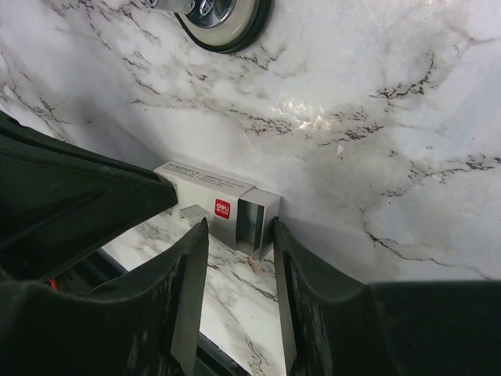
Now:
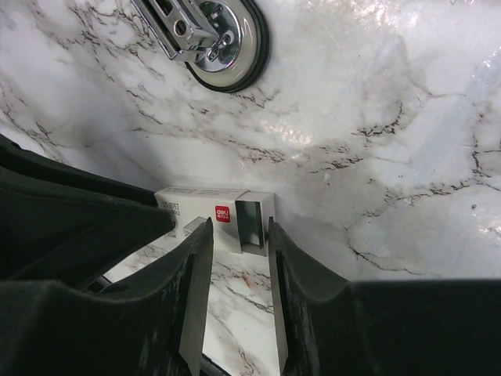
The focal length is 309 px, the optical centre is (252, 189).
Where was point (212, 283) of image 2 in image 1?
[217, 269]
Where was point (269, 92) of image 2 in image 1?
[273, 51]
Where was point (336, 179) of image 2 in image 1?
[351, 152]
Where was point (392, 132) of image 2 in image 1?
[420, 92]
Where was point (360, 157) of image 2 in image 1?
[380, 124]
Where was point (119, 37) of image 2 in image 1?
out of view
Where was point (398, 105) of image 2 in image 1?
[429, 57]
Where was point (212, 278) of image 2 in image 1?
[217, 263]
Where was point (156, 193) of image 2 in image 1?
[156, 170]
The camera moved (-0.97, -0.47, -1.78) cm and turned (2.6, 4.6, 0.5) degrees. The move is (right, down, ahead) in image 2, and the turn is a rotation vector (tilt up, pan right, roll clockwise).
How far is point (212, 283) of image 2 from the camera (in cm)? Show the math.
Same point in image 1: (217, 269)
Lens distortion: small
Corrected for the turn = (217, 269) rotated by (-2.6, -4.6, -0.5) degrees = (192, 286)
Disparity in x = 192 − 212 = -20 px
Pixels from centre = 192 − 252 = -60 px
Depth = (focal length × move right − pixels from centre × move ahead) ÷ disparity = (309 × (-0.97) − (-60) × (-1.78)) ÷ (-20) = (-299.73 − 106.8) ÷ (-20) = -406.53 ÷ (-20) = 20.3 cm
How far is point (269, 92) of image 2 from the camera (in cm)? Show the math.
Same point in image 1: (273, 51)
Lens distortion: small
Corrected for the turn = (273, 51) rotated by (-2.6, -4.6, -0.5) degrees = (247, 68)
Disparity in y = 68 − 92 = -24 px
Pixels from centre = 68 − 189 = -121 px
Depth = (focal length × move down − pixels from centre × move ahead) ÷ disparity = (309 × (-0.47) − (-121) × (-1.78)) ÷ (-24) = (-145.23 − 215.38) ÷ (-24) = -360.61 ÷ (-24) = 15.0 cm
